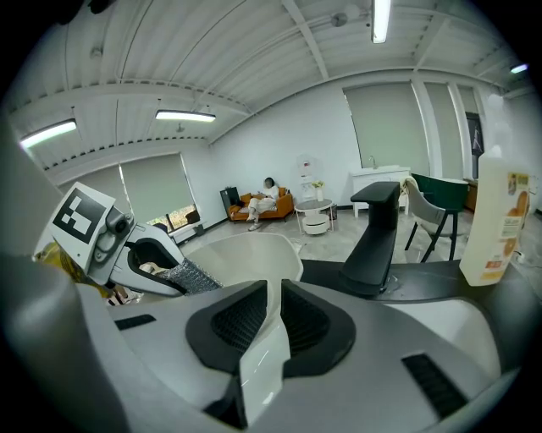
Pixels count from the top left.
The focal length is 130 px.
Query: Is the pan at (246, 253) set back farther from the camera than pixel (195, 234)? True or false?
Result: False
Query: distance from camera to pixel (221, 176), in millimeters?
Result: 3850 mm
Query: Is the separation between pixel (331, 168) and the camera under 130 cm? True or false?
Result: False
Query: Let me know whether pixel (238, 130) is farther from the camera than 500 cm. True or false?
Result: False
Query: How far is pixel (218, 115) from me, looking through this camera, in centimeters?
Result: 241.0 cm
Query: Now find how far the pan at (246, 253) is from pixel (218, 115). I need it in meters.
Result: 3.463 m
